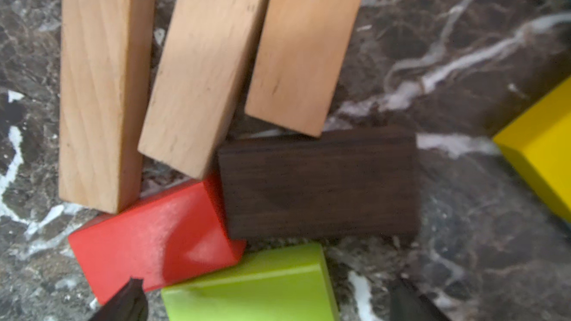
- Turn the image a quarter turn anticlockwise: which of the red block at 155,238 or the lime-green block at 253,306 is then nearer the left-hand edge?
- The red block.
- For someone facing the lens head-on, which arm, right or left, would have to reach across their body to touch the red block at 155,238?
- Left.
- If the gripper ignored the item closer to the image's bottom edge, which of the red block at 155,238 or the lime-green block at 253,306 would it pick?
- The red block.
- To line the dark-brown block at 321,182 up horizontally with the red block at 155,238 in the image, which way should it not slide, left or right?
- Right.
